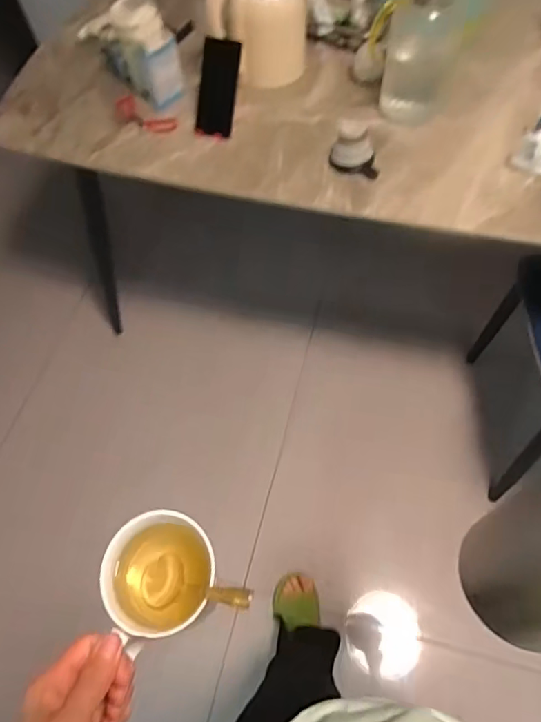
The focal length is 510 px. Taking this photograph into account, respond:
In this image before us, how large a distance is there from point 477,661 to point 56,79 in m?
1.604

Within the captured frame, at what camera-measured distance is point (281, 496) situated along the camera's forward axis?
1312 millimetres

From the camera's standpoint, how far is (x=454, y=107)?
3.165 ft

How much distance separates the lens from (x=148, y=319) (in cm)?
157.0

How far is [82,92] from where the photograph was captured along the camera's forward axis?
107.5 centimetres

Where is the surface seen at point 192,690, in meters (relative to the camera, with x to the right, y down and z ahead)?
(-0.168, 0.712, 1.096)

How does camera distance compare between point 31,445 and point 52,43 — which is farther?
point 31,445

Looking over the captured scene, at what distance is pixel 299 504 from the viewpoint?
51.07 inches

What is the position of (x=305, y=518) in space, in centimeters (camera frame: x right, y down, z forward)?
(8.9, 40.1, 129.6)

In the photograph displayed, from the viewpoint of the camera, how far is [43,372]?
1.611m

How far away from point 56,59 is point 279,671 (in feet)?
4.590

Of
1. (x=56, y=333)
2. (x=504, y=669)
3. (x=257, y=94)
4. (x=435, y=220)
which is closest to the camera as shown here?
(x=435, y=220)

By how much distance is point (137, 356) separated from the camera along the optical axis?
5.160 feet

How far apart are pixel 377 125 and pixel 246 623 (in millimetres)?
1096

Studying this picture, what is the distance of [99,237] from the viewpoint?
51.84 inches

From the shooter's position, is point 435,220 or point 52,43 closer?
point 435,220

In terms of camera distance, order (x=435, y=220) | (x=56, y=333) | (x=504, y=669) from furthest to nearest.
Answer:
1. (x=56, y=333)
2. (x=504, y=669)
3. (x=435, y=220)

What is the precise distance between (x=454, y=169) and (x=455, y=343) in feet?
1.967

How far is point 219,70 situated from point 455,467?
1080mm

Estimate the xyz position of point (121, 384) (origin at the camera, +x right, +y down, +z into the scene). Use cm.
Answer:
(-46.8, 7.2, 158.9)

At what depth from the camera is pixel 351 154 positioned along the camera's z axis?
2.823 ft

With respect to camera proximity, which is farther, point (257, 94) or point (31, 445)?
point (31, 445)

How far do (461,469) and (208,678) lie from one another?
0.795 meters
